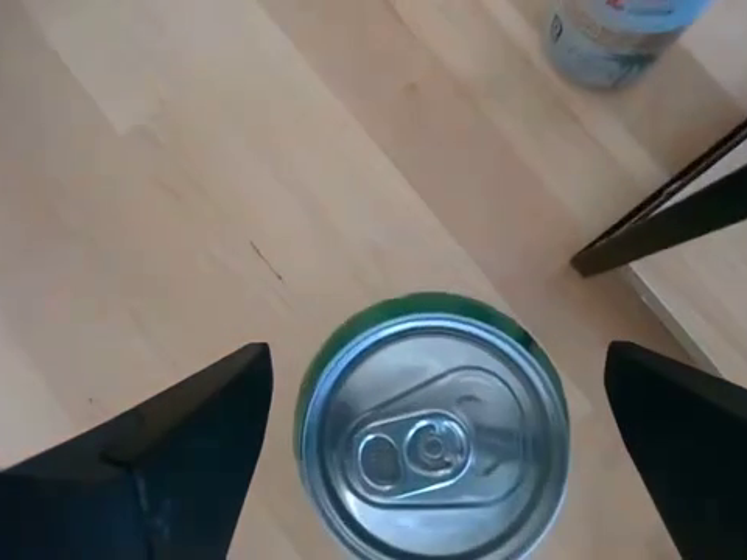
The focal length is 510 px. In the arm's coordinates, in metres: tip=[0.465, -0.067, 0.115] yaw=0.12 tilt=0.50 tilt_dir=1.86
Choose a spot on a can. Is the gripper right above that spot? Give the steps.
Can: at (434, 433)
Where the gripper would land: (443, 367)
Error right in the image ≈ -0.002 m
Error up in the image ≈ -0.014 m
Image right, in the arm's axes = (cos(yaw), sin(yaw)) = (cos(0.12), sin(0.12)) = (0.993, 0.120)
Image up, in the arm's axes = (-sin(yaw), cos(yaw)) = (-0.120, 0.993)
Move = error right × image right + error up × image up = -0.002 × (0.993, 0.120) + (-0.014) × (-0.120, 0.993) = (0.000, -0.014) m
New position = tip + move = (0.465, -0.067) + (0.000, -0.014) = (0.465, -0.081) m
Length of the move = √(0.000² + (-0.014)²) = 0.014 m
Lined up (within 0.02 m)? 0.014 < 0.02, so yes
